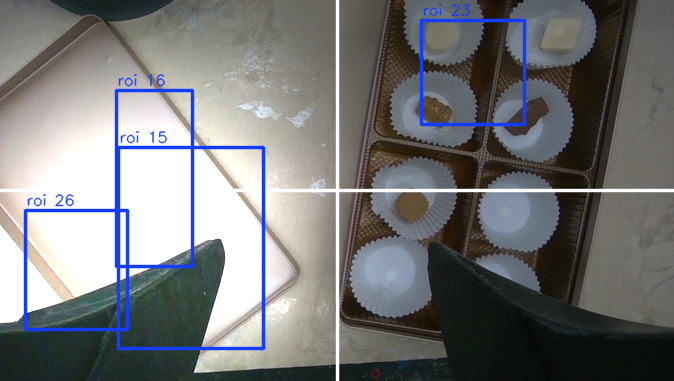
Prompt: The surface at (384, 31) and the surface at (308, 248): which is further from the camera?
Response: The surface at (308, 248).

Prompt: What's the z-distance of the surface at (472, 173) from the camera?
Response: About 292 mm.

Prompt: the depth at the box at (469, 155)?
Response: About 286 mm.

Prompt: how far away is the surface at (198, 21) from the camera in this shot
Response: About 332 mm.

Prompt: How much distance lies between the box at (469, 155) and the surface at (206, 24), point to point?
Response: About 277 mm.

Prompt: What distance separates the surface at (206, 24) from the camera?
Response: About 332 mm.

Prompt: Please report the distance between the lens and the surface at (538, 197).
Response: About 314 mm.

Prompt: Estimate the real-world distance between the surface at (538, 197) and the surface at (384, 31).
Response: About 203 mm.

